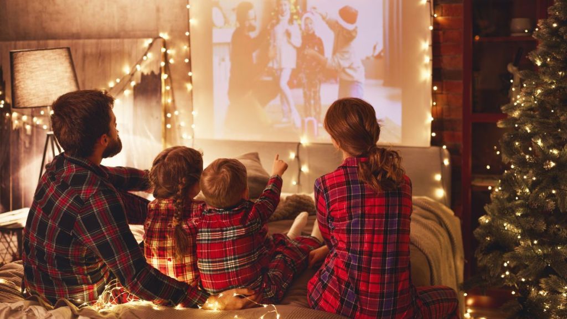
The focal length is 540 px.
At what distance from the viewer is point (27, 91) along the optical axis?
3.80 m

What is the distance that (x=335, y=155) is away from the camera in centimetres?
386

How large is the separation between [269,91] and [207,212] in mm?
2139

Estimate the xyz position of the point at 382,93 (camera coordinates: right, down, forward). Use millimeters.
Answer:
(702, -468, 3805)

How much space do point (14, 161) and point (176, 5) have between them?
184cm

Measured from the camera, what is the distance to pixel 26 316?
182 centimetres

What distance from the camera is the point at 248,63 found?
4109 mm

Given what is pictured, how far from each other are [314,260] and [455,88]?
187cm

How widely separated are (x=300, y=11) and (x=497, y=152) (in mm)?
1683

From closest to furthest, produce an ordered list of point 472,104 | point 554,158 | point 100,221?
point 100,221 < point 554,158 < point 472,104

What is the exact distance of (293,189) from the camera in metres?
3.98

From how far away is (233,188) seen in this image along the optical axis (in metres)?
2.02

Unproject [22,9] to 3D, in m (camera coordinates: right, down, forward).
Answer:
(-2.18, -1.25, 4.50)

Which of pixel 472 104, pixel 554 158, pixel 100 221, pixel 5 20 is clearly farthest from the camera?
pixel 5 20

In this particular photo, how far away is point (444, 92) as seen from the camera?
3.73 metres

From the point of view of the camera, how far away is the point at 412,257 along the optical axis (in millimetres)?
2604

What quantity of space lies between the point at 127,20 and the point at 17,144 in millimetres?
1355

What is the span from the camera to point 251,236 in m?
2.08

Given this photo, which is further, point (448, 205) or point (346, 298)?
point (448, 205)

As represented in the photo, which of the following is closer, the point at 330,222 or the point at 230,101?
the point at 330,222

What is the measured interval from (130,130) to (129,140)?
0.25 feet

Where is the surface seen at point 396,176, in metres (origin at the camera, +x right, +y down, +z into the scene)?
(0.39, 0.06, 1.88)
